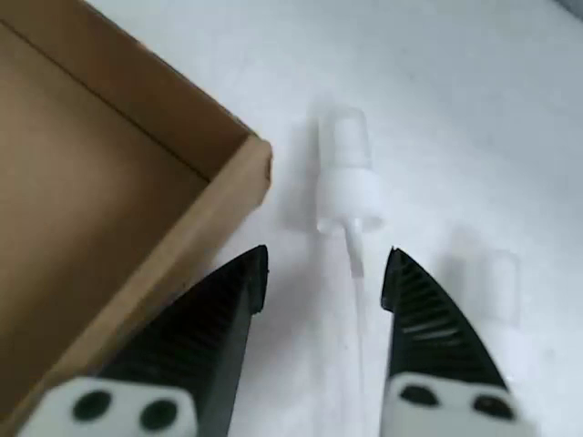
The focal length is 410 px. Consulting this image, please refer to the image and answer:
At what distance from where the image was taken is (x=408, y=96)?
0.621 feet

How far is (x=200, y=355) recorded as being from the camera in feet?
0.301

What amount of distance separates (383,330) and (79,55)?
0.514 feet

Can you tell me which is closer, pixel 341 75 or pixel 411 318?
pixel 411 318

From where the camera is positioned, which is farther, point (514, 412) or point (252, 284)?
point (252, 284)

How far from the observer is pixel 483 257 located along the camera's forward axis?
0.172m

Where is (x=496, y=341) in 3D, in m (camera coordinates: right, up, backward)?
(0.074, -0.046, -0.156)

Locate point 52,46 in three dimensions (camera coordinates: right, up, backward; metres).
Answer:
(-0.100, 0.069, -0.166)

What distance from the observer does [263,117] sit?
0.567 ft

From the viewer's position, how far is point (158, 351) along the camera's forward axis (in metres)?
0.090

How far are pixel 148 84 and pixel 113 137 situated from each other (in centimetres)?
4.1

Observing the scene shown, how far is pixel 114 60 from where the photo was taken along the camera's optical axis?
14.4 centimetres

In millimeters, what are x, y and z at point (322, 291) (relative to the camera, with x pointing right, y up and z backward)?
(8, -28, -160)

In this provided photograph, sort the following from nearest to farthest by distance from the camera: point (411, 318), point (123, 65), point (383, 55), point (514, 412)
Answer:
1. point (514, 412)
2. point (411, 318)
3. point (123, 65)
4. point (383, 55)

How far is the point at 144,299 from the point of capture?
9.7cm

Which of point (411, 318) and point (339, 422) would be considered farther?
point (339, 422)

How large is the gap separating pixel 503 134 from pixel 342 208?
94 millimetres

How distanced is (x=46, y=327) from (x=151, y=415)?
0.315 ft

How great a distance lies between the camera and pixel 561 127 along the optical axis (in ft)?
0.654

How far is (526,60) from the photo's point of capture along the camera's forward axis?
0.687ft

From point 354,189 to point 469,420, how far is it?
96 mm

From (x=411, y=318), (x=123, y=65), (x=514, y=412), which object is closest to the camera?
(x=514, y=412)

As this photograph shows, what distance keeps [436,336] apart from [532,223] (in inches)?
4.52
